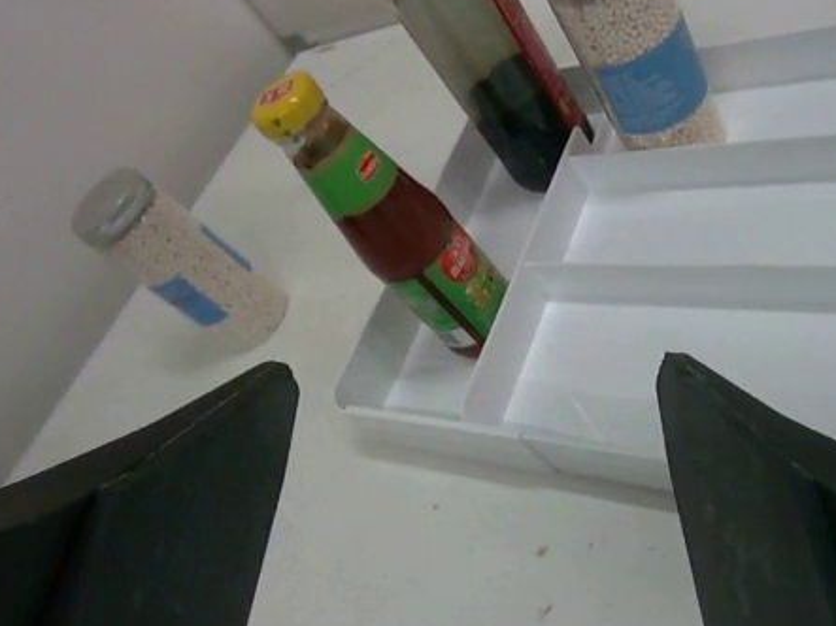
How far ahead along the tool axis is the blue label @ (653,91) from the TCP?
Options: 92.3 centimetres | 24.5 centimetres | 12.7 centimetres | 47.6 centimetres
=> 24.5 centimetres
distance left right from fingers to the blue label @ (653,91)?
Options: left 8.8 centimetres | right 8.8 centimetres
=> right 8.8 centimetres
Measure the sideways offset of the tall dark-liquid bottle @ (455,2) from the jaws.
=> left 1.7 centimetres
the depth at the tall dark-liquid bottle @ (455,2)?
Options: 75.0 centimetres | 20.9 centimetres | 39.6 centimetres | 142.1 centimetres
=> 39.6 centimetres
